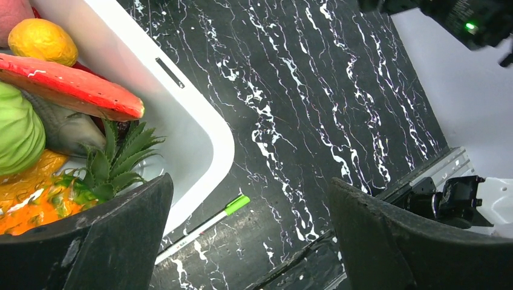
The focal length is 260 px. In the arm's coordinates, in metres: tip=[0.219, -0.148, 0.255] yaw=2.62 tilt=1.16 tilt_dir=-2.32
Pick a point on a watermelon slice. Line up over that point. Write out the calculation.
Watermelon slice: at (72, 87)
Going straight down, the gripper lands at: (198, 190)
Offset right in the picture ≈ -0.115 m
Offset up in the picture ≈ 0.094 m
Picture right, in the arm's axes = (cos(yaw), sin(yaw)) = (cos(2.62), sin(2.62)) = (-0.867, 0.498)
Picture up, in the arm's axes = (-sin(yaw), cos(yaw)) = (-0.498, -0.867)
Move = offset right × picture right + offset up × picture up = -0.115 × (-0.867, 0.498) + 0.094 × (-0.498, -0.867) = (0.053, -0.139) m
New position = tip + move = (0.219, -0.148) + (0.053, -0.139) = (0.272, -0.287) m
Length of the move = √(0.053² + (-0.139)²) = 0.149 m
Lined up before moving (within 0.02 m)? 0.149 ≥ 0.02, so no
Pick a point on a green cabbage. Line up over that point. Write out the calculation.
Green cabbage: at (22, 129)
Going straight down, the gripper lands at: (198, 190)
Offset right in the picture ≈ -0.150 m
Offset up in the picture ≈ 0.052 m
Picture right, in the arm's axes = (cos(yaw), sin(yaw)) = (cos(2.62), sin(2.62)) = (-0.867, 0.498)
Picture up, in the arm's axes = (-sin(yaw), cos(yaw)) = (-0.498, -0.867)
Move = offset right × picture right + offset up × picture up = -0.150 × (-0.867, 0.498) + 0.052 × (-0.498, -0.867) = (0.104, -0.120) m
New position = tip + move = (0.219, -0.148) + (0.104, -0.120) = (0.323, -0.268) m
Length of the move = √(0.104² + (-0.120)²) = 0.159 m
Lined up before moving (within 0.02 m)? 0.159 ≥ 0.02, so no
